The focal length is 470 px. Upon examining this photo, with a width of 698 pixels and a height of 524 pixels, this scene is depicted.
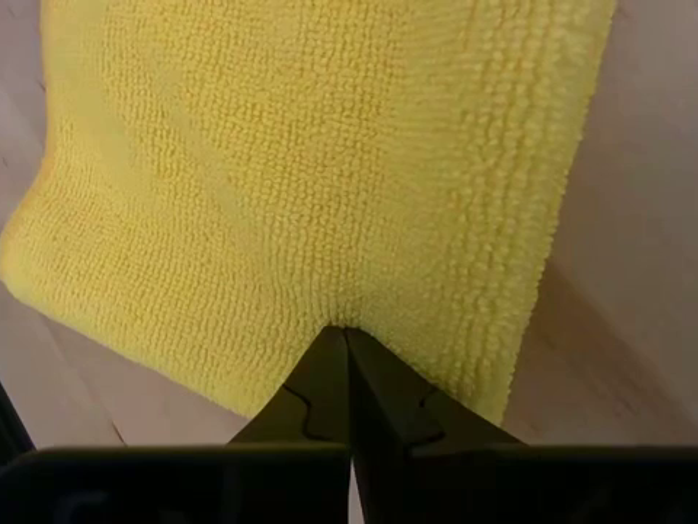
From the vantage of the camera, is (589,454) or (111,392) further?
(111,392)

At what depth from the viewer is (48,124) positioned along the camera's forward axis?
0.461 ft

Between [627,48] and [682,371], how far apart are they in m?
0.054

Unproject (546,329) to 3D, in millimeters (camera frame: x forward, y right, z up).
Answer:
(91, 36, -13)

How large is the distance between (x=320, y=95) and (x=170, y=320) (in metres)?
0.071

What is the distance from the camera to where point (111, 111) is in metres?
0.126

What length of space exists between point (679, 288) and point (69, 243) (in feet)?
0.500

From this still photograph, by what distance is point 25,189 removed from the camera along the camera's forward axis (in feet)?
0.524

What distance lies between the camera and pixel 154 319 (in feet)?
0.416

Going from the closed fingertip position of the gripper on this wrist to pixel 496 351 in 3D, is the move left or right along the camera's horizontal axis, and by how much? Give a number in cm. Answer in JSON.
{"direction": "right", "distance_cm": 2.6}

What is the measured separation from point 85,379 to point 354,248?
11.7cm

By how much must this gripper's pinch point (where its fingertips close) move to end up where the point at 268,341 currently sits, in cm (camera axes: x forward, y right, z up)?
(0.3, -2.0, 0.0)

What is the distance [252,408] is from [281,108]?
0.073 metres

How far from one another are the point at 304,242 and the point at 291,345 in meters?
0.025

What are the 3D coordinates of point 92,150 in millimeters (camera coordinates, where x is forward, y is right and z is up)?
(133, -77, 33)

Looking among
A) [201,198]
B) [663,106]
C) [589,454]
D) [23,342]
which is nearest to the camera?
[589,454]

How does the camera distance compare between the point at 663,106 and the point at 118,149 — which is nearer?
the point at 663,106

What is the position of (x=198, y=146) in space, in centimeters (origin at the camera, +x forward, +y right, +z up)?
(11.4, -3.7, 2.9)

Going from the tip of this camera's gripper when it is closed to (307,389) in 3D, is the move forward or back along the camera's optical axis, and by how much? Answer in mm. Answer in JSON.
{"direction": "back", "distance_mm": 37}

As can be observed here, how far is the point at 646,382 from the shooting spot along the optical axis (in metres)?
0.085

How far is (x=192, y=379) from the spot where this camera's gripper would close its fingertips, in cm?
4.7

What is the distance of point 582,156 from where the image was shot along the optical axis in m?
0.085

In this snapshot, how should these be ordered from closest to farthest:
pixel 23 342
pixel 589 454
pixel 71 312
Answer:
pixel 589 454 → pixel 71 312 → pixel 23 342

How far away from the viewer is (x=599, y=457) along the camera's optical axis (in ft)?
0.121

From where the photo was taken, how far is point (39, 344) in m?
0.166

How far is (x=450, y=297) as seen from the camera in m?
0.089

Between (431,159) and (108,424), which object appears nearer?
(431,159)
